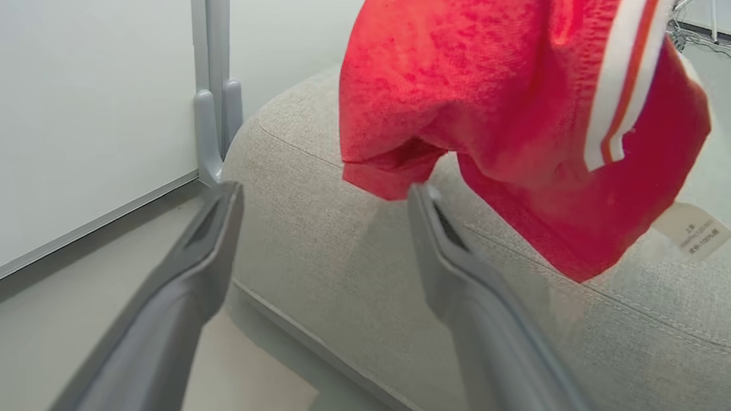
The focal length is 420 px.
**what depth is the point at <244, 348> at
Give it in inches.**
22.7 inches from the camera.

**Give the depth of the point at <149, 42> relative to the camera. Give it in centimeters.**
I'd say 54.8 centimeters.

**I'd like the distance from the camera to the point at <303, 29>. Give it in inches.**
Roughly 33.0 inches.

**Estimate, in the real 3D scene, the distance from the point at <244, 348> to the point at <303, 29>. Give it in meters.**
~0.639 meters

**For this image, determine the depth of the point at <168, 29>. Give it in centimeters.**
Estimated at 56.5 centimeters.

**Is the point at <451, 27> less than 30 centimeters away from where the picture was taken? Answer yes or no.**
yes

